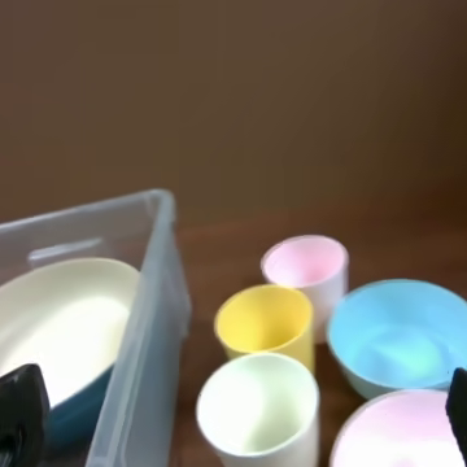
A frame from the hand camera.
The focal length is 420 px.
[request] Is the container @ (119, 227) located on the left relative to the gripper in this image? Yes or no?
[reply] Yes
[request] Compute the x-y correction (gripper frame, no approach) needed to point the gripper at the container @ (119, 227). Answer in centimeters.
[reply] The gripper should go 15.6 centimeters to the left and 11.9 centimeters down.
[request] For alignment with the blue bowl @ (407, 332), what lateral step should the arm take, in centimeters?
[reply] Around 13.6 centimeters to the right.
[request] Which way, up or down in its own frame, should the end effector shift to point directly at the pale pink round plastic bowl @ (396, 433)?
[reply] It's down.
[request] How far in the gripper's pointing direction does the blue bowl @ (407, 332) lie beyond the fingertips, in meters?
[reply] Roughly 0.242 meters ahead of the tips.
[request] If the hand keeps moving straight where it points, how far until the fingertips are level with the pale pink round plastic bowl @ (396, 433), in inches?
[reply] 5.2 inches more.
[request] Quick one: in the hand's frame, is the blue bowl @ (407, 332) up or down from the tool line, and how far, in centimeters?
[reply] You'd move 17.3 centimeters down.
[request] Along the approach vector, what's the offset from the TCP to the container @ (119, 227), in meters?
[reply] About 0.354 meters.
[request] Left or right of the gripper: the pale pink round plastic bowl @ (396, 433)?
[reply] Pretty sure it's right.
